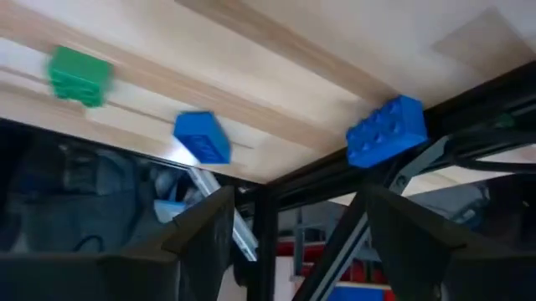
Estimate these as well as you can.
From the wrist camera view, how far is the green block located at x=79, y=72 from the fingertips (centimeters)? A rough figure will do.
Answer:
17 cm
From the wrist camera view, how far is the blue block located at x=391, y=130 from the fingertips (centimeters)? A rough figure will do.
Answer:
13 cm
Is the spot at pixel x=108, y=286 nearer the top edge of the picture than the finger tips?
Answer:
no
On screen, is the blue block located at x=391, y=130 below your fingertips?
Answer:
no
